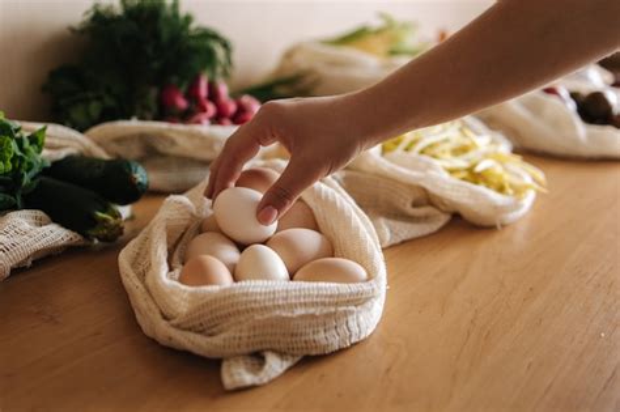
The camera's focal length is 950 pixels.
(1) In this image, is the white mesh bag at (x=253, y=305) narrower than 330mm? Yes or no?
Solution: Yes.
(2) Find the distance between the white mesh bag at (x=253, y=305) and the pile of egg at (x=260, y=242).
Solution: 108mm.
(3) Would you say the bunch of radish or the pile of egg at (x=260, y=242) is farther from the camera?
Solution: The bunch of radish.
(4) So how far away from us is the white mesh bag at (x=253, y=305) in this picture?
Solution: 784mm.
